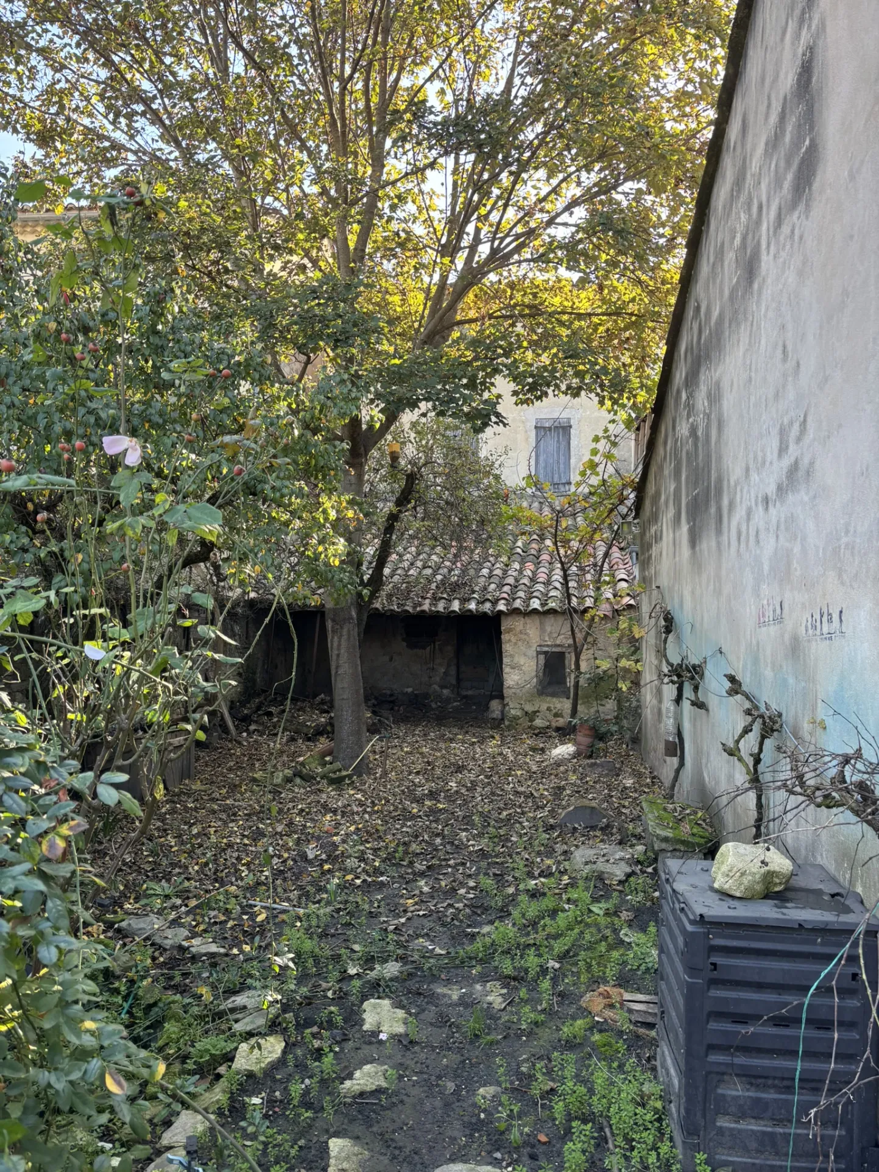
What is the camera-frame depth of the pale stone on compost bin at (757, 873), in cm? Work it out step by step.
Opposite edges: (711, 870), (793, 870)
Actual size parallel to the image plane ~ 29.5 cm
Size in the image = 793 - 711 = 82 px
Focal length ~ 870 px
Distance from the camera = focal length * actual size / size in the image = 870 * 29.5 / 82 = 313.0 cm
